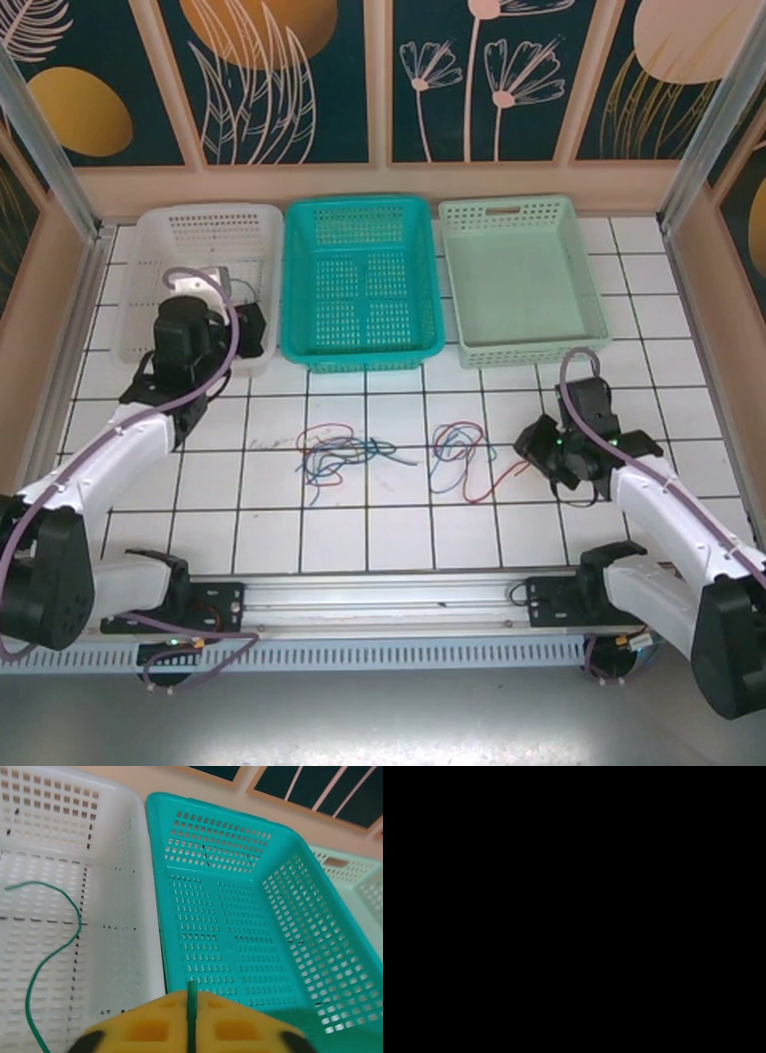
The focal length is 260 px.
Prompt: Is the teal basket @ [242, 914] at a shallower depth than pixel [345, 994]? Yes or no?
Response: No

Prompt: Distance of pixel [265, 775] from the lens? In centimeters, please.
Response: 44cm

Prompt: how far away is the teal basket @ [242, 914] from the white basket @ [120, 940]
In centimeters, please.
Response: 23cm

Prompt: I'd like the distance from the camera to the white basket @ [120, 940]. In centimeters, please.
Response: 24cm

Prompt: Estimate the distance from the camera to pixel [219, 787]. In centimeters, please.
Response: 44cm

